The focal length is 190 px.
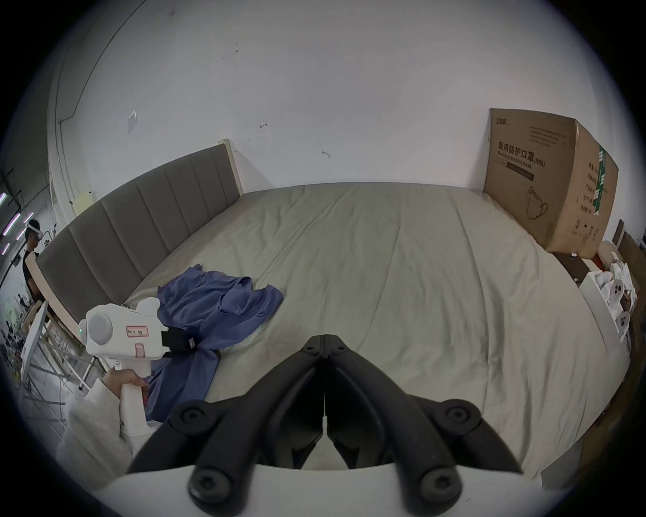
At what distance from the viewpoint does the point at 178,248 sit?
26.17 inches

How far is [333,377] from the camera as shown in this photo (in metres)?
0.080

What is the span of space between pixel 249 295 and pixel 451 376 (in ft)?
1.309

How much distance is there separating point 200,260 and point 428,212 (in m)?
0.807

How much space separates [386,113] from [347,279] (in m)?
0.862

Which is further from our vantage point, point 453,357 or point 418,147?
point 418,147

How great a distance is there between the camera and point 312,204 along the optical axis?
772 millimetres

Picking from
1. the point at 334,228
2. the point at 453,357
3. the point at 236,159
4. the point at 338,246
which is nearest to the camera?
the point at 453,357

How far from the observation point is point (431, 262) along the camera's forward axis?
40.5cm

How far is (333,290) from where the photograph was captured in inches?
15.02

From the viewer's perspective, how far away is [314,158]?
0.949 m

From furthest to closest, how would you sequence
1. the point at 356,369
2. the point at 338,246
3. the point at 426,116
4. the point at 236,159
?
the point at 236,159
the point at 426,116
the point at 338,246
the point at 356,369

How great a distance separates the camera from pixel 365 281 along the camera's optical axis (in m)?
0.390

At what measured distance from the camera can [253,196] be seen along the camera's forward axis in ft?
3.370

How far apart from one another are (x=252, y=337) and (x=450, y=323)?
1.161 ft

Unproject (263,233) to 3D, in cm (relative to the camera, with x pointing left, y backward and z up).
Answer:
(19.8, -61.9, 8.5)

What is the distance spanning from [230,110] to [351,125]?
72.1cm

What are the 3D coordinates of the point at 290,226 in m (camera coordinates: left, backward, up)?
(0.109, -0.630, 0.109)

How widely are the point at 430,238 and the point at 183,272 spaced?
0.755m

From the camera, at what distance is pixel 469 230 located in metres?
0.494

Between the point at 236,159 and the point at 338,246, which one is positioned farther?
the point at 236,159

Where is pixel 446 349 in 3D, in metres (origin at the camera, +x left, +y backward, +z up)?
(-0.199, -0.242, -0.145)
